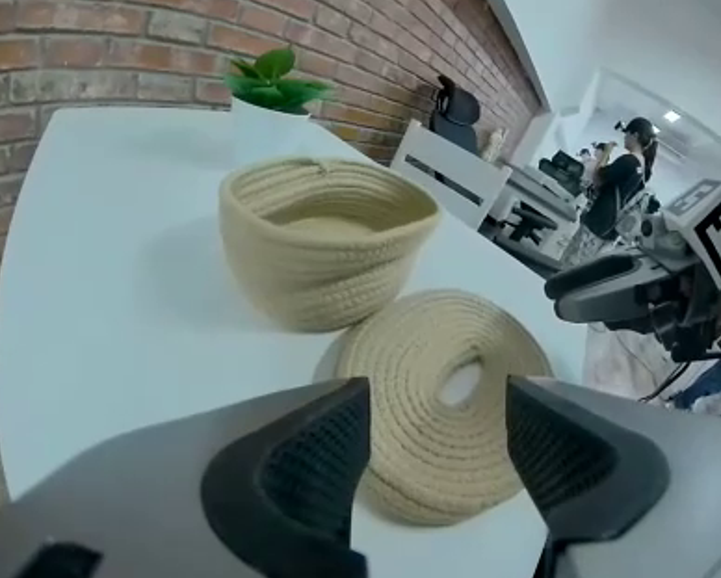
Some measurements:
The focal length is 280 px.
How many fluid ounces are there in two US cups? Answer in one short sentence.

Two US cups hold 16 US fluid ounces.

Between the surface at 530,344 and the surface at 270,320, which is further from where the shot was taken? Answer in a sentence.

The surface at 530,344 is further away.

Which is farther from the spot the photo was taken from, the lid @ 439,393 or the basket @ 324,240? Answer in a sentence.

I'd go with the lid.

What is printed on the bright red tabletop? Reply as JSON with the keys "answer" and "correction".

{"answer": null, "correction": "The tabletop is white, not bright red, and no print can be seen on it."}

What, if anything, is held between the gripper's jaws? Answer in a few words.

Nothing, the jaws are open.

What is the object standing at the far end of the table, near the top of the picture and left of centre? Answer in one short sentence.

It is a small green-leaved plant in a white pot.

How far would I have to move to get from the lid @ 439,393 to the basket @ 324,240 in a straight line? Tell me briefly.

Around 13.9cm, point to point.

